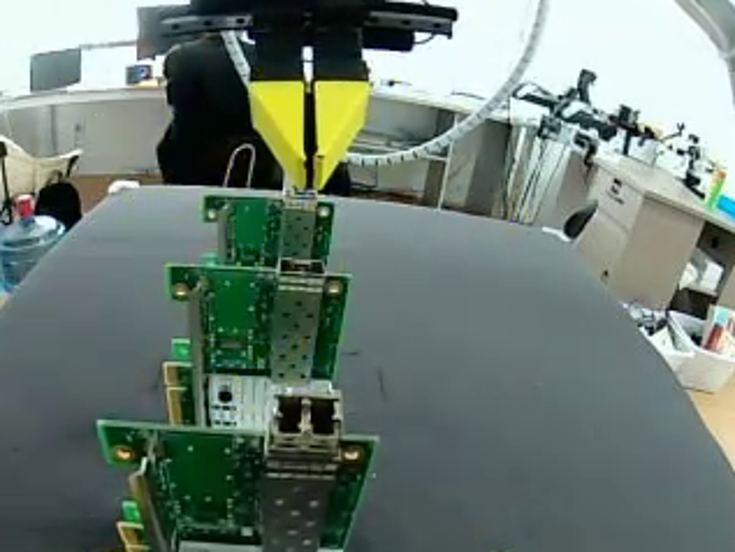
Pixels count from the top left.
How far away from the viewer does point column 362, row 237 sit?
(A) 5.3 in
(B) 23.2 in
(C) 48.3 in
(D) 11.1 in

B

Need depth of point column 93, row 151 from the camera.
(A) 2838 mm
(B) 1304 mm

A

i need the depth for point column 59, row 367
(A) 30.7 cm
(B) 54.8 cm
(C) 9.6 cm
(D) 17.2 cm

A

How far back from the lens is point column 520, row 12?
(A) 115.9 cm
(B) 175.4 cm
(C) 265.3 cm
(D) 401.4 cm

C

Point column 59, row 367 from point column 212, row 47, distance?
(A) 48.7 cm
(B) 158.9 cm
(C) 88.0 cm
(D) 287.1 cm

B

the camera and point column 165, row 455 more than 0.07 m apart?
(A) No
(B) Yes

B

